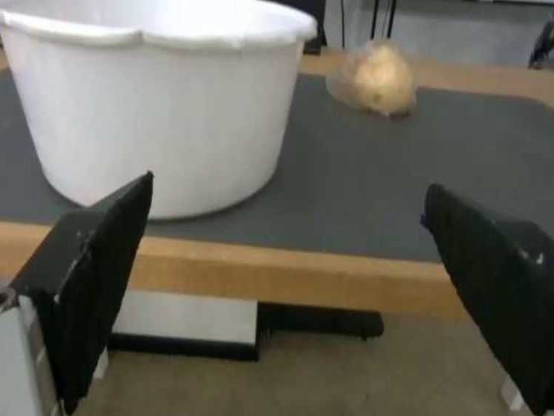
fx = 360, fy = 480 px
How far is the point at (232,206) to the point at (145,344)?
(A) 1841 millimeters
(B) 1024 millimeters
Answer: B
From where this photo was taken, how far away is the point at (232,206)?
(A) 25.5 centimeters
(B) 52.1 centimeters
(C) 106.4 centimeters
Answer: A
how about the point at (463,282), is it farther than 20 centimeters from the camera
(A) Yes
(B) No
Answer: B
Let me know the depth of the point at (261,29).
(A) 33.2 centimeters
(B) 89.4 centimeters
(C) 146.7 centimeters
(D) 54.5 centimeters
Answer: A
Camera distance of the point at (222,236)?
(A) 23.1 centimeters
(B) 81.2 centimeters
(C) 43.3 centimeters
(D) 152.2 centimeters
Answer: A
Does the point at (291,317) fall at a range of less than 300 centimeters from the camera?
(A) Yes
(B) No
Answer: A
